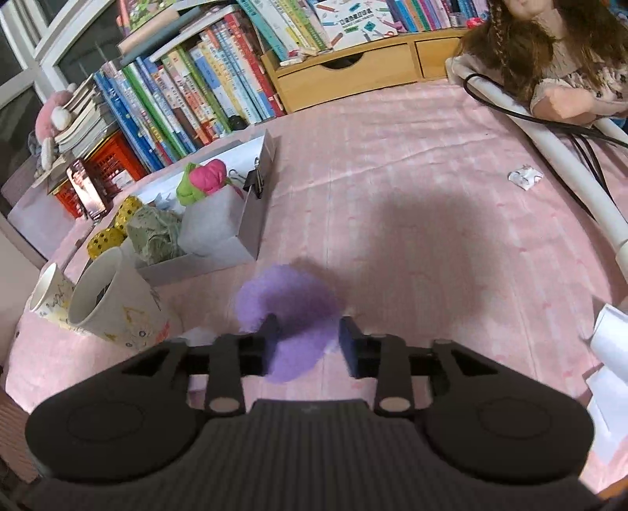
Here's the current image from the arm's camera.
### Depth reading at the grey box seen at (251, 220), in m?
About 0.279 m.

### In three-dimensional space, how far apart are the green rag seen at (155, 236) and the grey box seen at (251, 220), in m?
Approximately 0.098 m.

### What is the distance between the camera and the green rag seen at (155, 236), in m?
Approximately 0.258 m.

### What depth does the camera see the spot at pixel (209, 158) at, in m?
The camera is 0.427 m from the spot at pixel (209, 158).

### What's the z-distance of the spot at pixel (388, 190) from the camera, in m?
Close to 0.265 m.

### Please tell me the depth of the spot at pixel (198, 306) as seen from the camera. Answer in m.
It's roughly 0.257 m from the lens.

